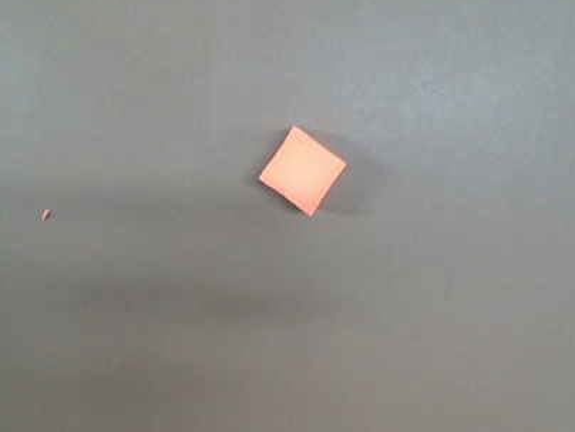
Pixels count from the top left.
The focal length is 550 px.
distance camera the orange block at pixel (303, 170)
524 mm.
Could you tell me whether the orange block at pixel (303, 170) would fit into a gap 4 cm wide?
No.
